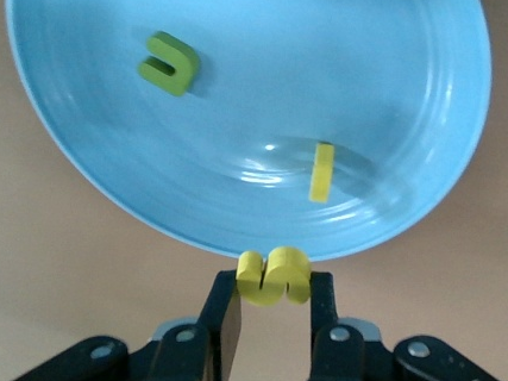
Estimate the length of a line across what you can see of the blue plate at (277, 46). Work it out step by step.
Real size: about 18.9 cm
Edges: (12, 46), (488, 46)
Size in the image = 488 - 12 = 476 px
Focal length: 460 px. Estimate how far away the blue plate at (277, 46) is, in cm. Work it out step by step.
Distance = focal length * real size / size in the image = 460 * 18.9 / 476 = 18.3 cm
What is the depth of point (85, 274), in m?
0.313
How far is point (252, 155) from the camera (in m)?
0.229
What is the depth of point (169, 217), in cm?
24.0
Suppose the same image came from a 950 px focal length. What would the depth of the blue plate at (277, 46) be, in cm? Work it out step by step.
Distance = focal length * real size / size in the image = 950 * 18.9 / 476 = 37.7 cm
